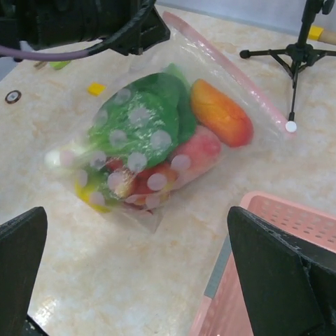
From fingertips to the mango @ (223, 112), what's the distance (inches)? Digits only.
11.5
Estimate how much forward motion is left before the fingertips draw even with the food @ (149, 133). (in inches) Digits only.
8.0
